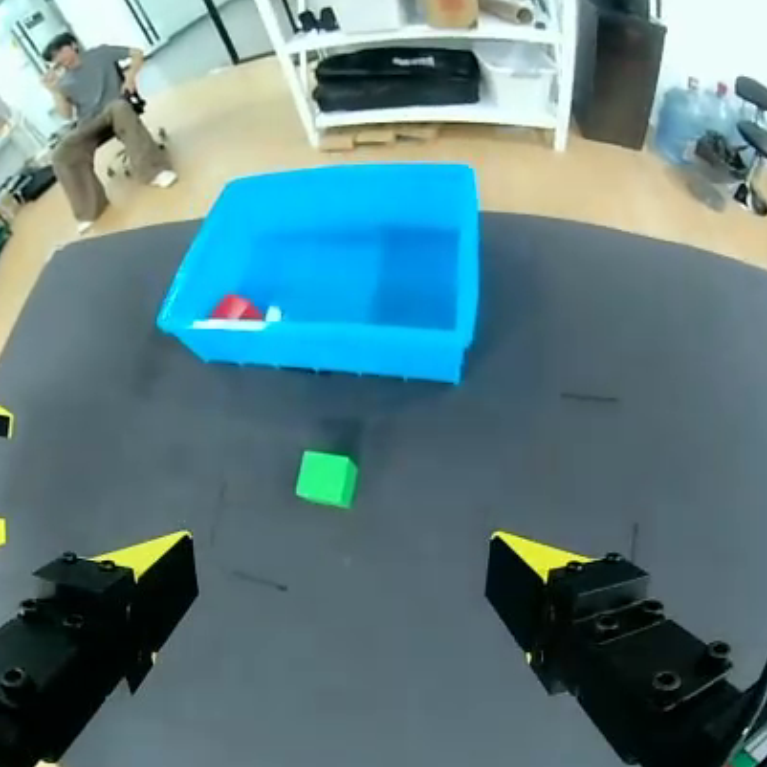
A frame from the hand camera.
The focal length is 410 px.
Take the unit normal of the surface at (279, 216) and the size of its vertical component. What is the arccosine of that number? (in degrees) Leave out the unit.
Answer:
84
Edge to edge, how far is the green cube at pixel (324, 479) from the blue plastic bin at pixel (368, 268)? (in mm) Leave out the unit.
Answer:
61
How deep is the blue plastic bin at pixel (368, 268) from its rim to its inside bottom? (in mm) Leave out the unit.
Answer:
69
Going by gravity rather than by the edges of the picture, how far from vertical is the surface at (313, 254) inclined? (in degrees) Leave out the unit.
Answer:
88
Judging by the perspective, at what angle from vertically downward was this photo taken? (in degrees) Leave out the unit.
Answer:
25
